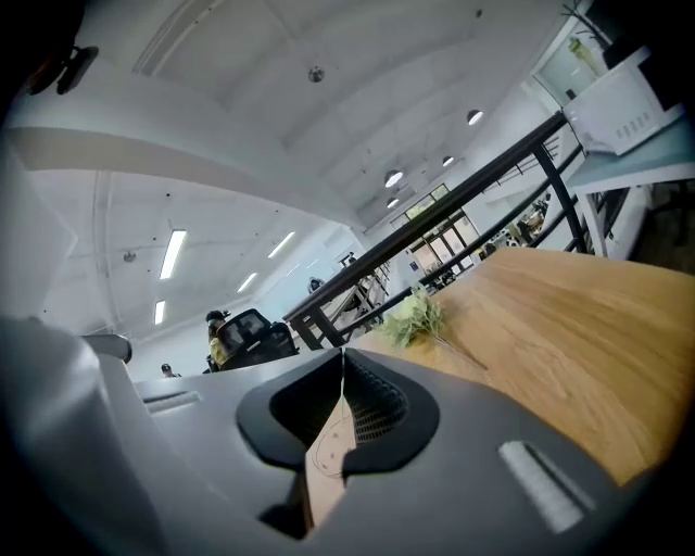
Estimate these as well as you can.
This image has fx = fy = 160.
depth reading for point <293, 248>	6.14 meters
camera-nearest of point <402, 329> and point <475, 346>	Point <475, 346>
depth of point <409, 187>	6.28 meters
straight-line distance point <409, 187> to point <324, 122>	4.81 meters
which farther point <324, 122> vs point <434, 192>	Point <434, 192>
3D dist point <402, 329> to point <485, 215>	9.21 meters
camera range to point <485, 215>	6.26 meters
